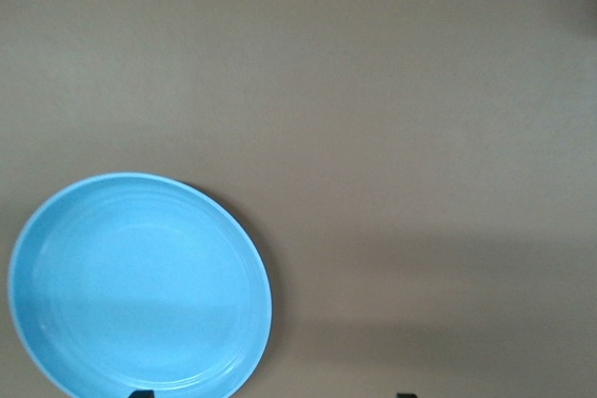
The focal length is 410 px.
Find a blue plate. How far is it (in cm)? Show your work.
Location: (139, 293)
Edges: (7, 279), (271, 311)
Size in pixels = √((271 − 7)² + (311 − 279)²) = 266 px
Physical size ≈ 20.0 cm
Distance = focal length × physical size / size in pixels = 410 × 20.0 / 266 = 30.8 cm
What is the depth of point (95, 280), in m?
0.32
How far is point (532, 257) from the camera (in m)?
0.32
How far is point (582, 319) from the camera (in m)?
0.33
